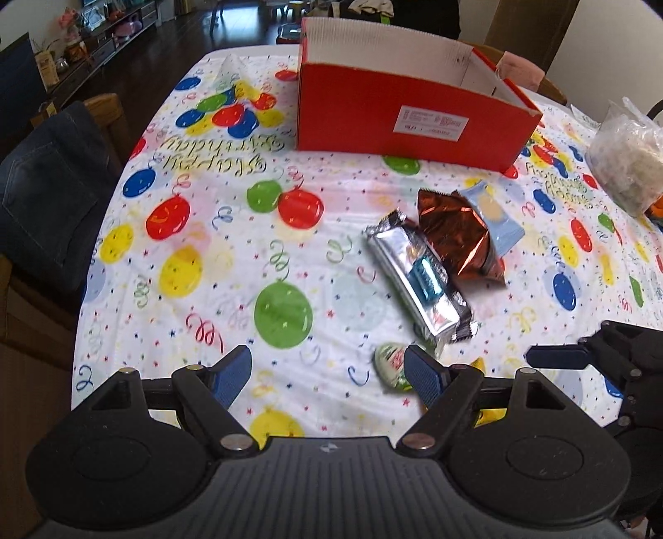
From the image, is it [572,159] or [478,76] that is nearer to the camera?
[478,76]

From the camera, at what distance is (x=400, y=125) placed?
0.964 feet

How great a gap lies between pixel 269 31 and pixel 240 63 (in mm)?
2951

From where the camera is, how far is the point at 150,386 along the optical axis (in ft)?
0.281

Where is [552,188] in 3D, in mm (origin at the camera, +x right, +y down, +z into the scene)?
(335, -131, 362)

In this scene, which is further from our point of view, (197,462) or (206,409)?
(206,409)

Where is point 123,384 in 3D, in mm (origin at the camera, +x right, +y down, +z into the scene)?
(-64, 34, 77)

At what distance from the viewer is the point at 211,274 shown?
0.788ft

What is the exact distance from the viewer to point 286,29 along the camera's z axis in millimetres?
2140

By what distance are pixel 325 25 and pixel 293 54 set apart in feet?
0.500

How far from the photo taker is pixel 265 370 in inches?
8.23

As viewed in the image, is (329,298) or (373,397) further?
(329,298)

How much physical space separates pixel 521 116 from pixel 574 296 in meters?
0.213

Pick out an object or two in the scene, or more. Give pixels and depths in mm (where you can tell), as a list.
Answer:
- clear plastic bag [630, 158]
- round green snack [390, 365]: 208 mm
- balloon-print tablecloth [199, 265]: 243 mm
- silver packet [419, 286]: 231 mm
- denim garment [54, 199]
- open red box [414, 112]: 278 mm

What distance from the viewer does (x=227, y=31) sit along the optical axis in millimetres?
2392

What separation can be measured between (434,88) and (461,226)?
14.1cm

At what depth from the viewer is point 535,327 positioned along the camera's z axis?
247 millimetres

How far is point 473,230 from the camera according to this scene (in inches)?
9.10
